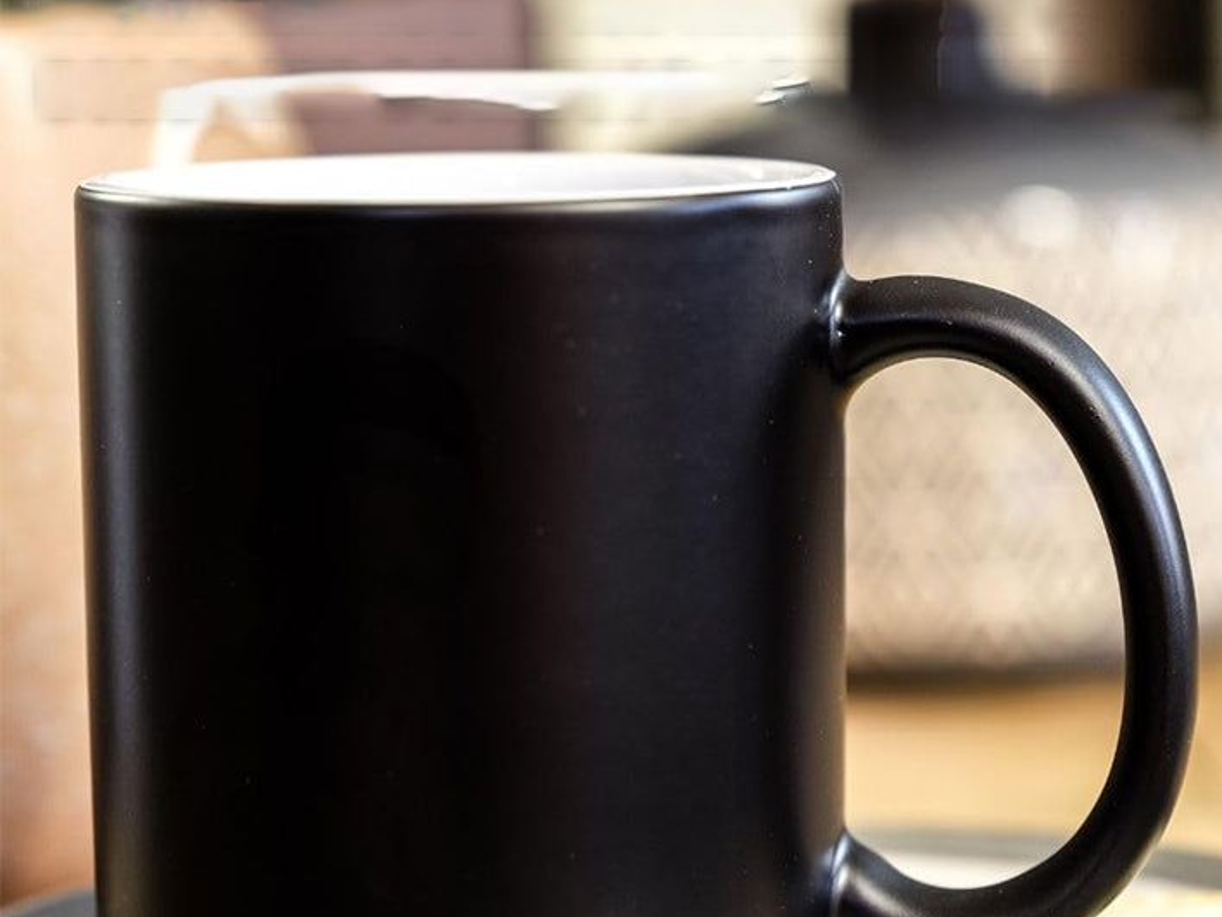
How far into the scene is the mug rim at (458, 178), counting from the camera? ~41.8 centimetres.
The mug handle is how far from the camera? ~35.7 centimetres.
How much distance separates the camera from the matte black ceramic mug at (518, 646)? ~34.7 centimetres.
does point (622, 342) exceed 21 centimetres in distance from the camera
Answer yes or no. Yes.
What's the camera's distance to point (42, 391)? ~48.7 centimetres.
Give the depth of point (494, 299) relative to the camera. ~34.3 centimetres.
